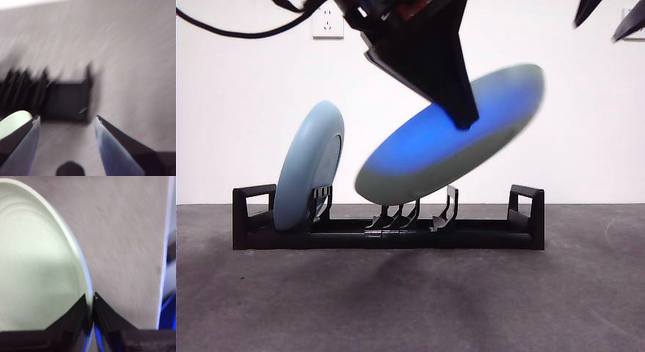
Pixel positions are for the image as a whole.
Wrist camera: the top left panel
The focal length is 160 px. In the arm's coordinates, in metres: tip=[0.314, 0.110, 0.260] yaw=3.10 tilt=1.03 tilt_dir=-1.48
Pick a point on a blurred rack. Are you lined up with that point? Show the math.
Blurred rack: pixel (65, 96)
Spot straight below the gripper: (92, 174)
Offset right in the image ≈ -0.054 m
Offset up in the image ≈ 0.177 m
Image right, in the arm's axes = (cos(yaw), sin(yaw)) = (cos(3.10), sin(3.10)) = (-0.999, 0.042)
Image up, in the arm's axes = (-sin(yaw), cos(yaw)) = (-0.042, -0.999)
Move = offset right × image right + offset up × image up = -0.054 × (-0.999, 0.042) + 0.177 × (-0.042, -0.999) = (0.047, -0.179) m
Goal = tip + move = (0.314, 0.110) + (0.047, -0.179) = (0.361, -0.069) m
Length of the move = √(0.047² + (-0.179)²) = 0.185 m
Lined up (within 0.02 m)? 0.185 ≥ 0.02, so no
